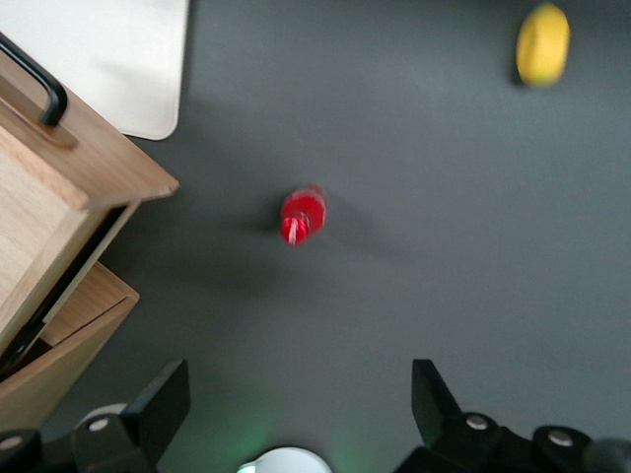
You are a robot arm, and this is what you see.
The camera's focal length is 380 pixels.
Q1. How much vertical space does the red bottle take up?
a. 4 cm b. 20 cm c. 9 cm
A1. b.

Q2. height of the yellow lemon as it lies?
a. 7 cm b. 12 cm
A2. a.

